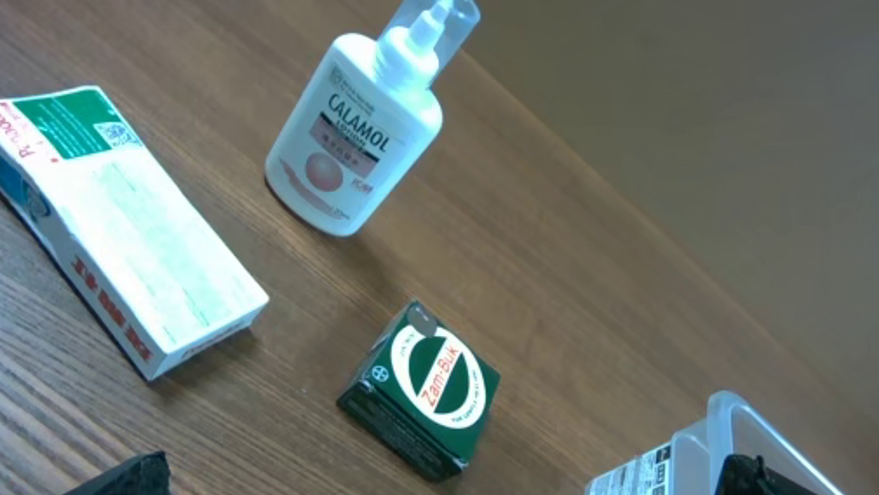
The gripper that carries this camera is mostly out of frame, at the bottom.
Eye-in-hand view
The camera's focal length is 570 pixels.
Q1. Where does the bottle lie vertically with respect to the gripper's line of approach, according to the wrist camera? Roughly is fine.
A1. In the eye-in-hand camera, the up/down gap between the gripper's aim and the bottle is 2 centimeters up.

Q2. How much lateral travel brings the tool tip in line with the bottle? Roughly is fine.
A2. The side-to-side move that centers the gripper on the bottle is 4 centimeters left.

